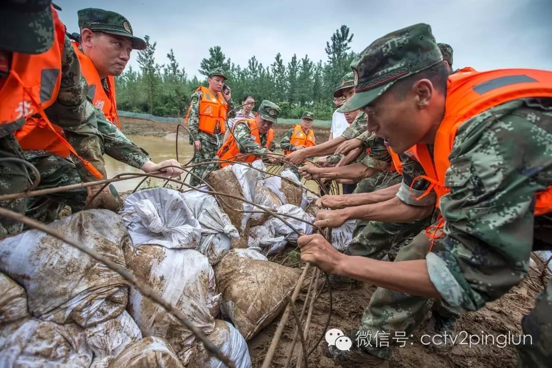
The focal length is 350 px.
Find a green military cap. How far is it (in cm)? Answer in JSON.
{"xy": [391, 63], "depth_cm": 77.8}
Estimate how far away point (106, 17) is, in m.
1.248
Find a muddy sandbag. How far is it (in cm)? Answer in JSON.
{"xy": [175, 289], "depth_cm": 98.7}
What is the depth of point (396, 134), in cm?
82.7
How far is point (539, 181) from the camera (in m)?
0.664
